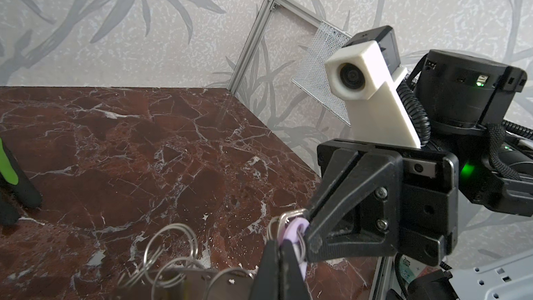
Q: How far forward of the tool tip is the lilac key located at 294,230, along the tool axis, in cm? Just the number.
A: 2.6
